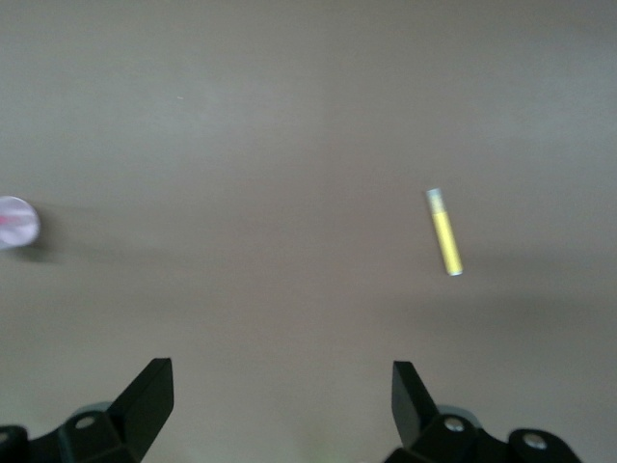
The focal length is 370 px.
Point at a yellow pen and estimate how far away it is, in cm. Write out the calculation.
Location: (434, 195)
Edges: (432, 189), (456, 275)
Apparent span = sqrt((456 - 432)^2 + (275 - 189)^2) = 89 px
Actual span: about 13.3 cm
Distance from the camera = focal length * actual span / apparent span = 370 * 13.3 / 89 = 55.3 cm
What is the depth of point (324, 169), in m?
0.55
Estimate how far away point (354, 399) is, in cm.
61.2
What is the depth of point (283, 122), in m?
0.55
